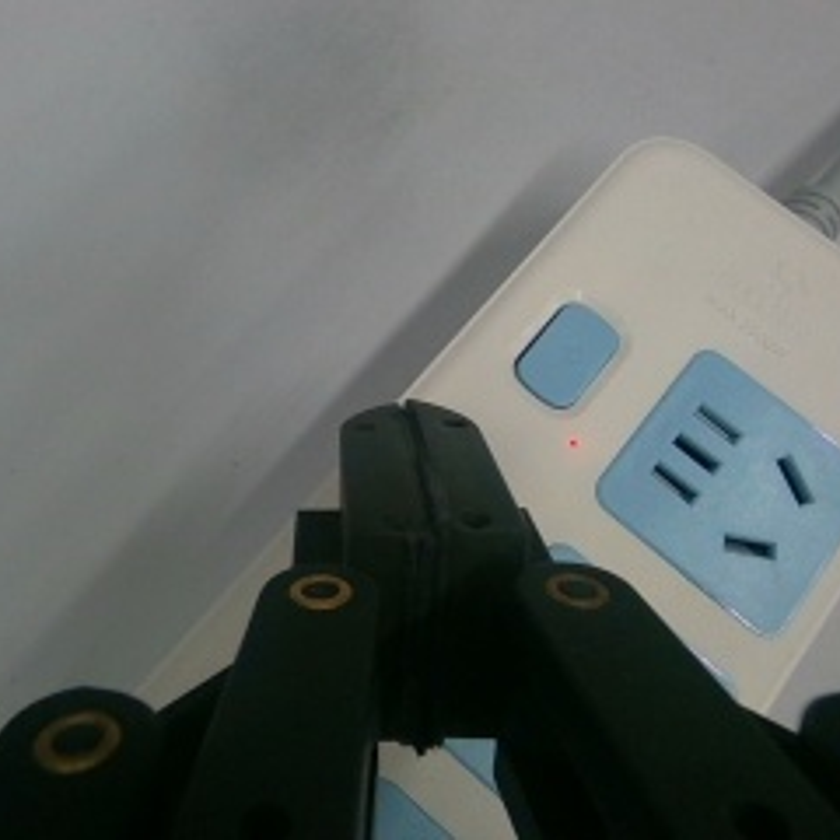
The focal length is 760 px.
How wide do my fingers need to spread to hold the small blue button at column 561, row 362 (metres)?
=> 0.011 m.
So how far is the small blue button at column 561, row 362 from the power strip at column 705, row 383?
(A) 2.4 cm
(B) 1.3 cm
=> (A)
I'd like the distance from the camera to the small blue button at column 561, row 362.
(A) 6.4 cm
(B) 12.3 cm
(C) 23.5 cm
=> (B)
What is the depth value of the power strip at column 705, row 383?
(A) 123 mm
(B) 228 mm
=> (A)
